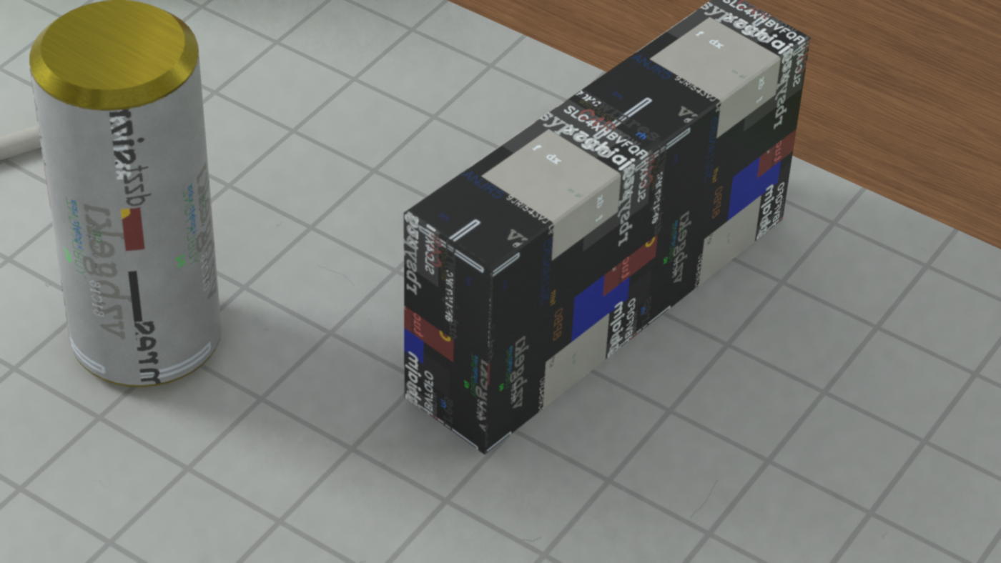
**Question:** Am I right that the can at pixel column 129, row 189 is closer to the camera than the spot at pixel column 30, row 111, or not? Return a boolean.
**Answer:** True

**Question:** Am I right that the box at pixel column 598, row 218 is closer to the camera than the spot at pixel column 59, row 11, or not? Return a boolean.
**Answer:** True

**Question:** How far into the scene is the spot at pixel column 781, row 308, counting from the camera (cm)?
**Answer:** About 84.9 cm

